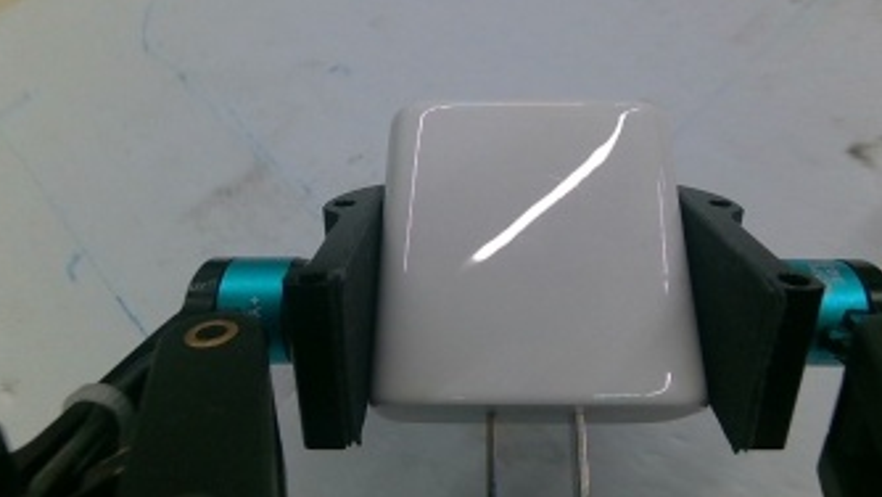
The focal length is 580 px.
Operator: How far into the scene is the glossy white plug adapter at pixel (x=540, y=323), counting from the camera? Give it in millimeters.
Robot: Roughly 89 millimeters.
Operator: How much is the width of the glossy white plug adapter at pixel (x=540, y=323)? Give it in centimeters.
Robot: Roughly 4.9 centimeters.
